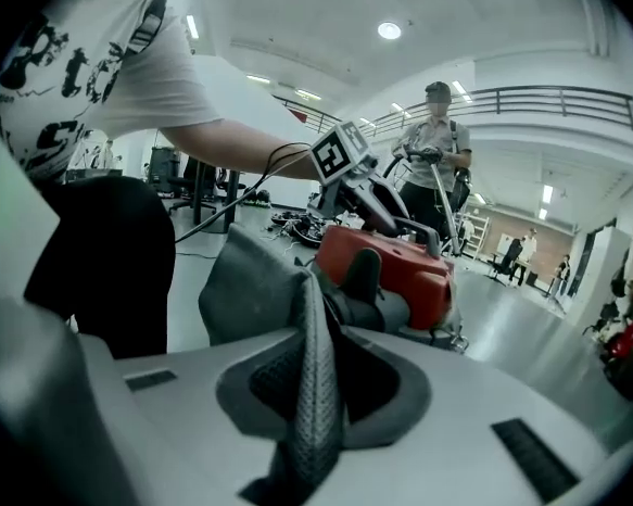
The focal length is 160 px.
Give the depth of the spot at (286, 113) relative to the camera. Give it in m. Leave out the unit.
3.30
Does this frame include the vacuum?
Yes.
